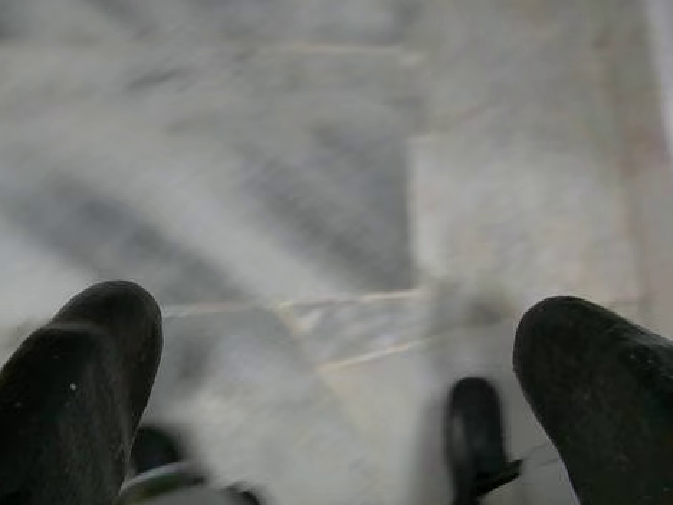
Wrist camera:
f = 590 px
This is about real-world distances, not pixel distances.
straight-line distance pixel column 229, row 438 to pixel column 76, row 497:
57.8 centimetres.
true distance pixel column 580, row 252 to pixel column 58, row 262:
65.5 centimetres.
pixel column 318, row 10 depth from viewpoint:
80.3 centimetres.
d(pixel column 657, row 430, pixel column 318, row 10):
81.5 centimetres.
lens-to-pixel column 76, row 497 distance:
6.5 centimetres.
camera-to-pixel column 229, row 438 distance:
61.2 centimetres.
